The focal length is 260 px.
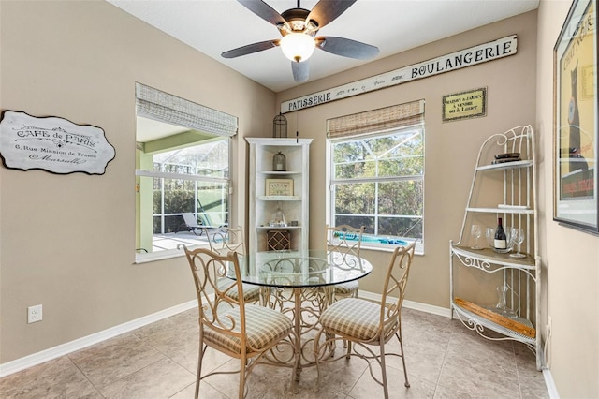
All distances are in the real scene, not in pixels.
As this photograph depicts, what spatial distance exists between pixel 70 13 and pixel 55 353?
104 inches

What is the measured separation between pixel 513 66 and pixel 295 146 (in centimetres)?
248

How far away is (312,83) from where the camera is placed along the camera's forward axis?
12.3 feet

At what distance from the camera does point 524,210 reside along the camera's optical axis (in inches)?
82.2

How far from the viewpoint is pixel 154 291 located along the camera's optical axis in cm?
267

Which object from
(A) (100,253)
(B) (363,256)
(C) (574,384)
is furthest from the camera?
(B) (363,256)

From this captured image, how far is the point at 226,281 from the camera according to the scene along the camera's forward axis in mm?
2293

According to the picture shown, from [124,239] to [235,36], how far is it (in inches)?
90.9

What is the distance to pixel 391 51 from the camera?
3.01m

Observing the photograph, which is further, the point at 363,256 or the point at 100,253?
the point at 363,256

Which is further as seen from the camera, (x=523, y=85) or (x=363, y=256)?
(x=363, y=256)

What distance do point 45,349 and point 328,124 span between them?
11.6 ft

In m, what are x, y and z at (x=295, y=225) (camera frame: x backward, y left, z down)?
(-3.71, 0.06, 0.36)

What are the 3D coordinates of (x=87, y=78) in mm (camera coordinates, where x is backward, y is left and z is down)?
(-2191, 1768, -1011)

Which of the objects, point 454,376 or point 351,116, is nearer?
point 454,376

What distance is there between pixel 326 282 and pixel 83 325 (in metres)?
2.07

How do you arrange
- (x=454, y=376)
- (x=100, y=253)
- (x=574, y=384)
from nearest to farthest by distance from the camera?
(x=574, y=384) → (x=454, y=376) → (x=100, y=253)

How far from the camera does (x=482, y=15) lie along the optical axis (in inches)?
95.0

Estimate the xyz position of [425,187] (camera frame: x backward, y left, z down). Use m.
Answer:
(-2.88, -1.38, -0.13)

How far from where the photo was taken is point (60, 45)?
2.04m

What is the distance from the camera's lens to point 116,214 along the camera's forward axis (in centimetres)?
238

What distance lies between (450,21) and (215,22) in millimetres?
2246

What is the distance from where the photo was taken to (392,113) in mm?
3057
